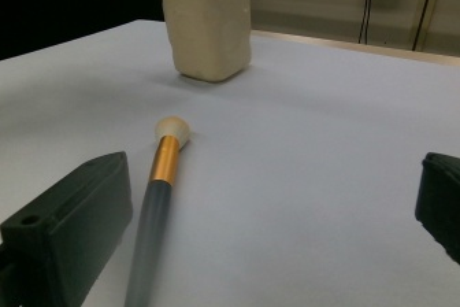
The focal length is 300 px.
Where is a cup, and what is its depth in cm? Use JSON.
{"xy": [207, 2], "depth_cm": 30.0}
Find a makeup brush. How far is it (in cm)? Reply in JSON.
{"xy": [173, 129], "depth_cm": 23.8}
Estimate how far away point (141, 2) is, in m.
1.255
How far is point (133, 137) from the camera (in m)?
0.272
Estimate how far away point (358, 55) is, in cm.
40.7
